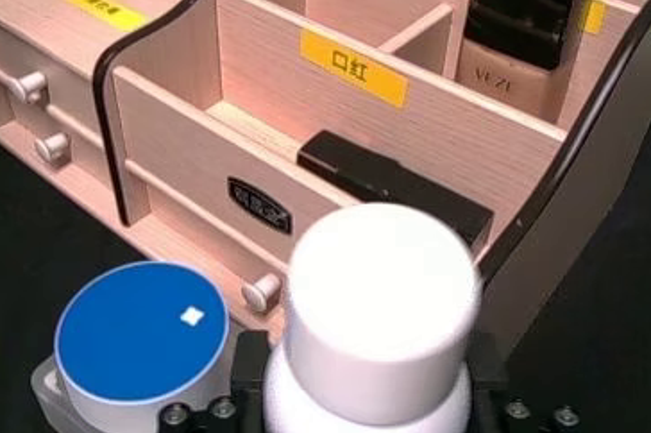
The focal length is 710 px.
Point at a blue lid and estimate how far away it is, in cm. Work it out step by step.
Pixel: (142, 333)
Opposite edges: (56, 331), (226, 331)
Span in pixels = 226 − 56 = 170 px
Actual span ≈ 5.3 cm
Depth = focal length × actual span ÷ span in pixels = 710 × 5.3 ÷ 170 = 22.1 cm
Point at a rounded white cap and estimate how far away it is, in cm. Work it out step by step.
Pixel: (399, 328)
Opposite edges: (289, 310), (475, 317)
Span in pixels = √((475 − 289)² + (317 − 310)²) = 186 px
Actual span ≈ 3.1 cm
Depth = focal length × actual span ÷ span in pixels = 710 × 3.1 ÷ 186 = 11.8 cm
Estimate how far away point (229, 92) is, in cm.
32.5
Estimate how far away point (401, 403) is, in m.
0.119
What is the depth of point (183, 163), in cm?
26.8
